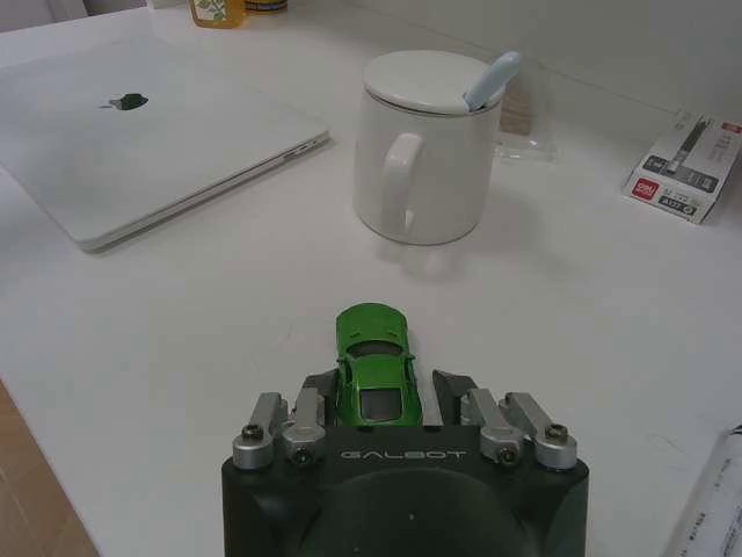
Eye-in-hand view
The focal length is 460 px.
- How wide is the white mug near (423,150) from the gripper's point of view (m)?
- 0.083 m
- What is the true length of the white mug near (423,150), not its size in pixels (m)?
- 0.119 m
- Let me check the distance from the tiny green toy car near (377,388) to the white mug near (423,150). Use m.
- 0.133 m
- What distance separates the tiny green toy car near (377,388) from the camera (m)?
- 0.200 m
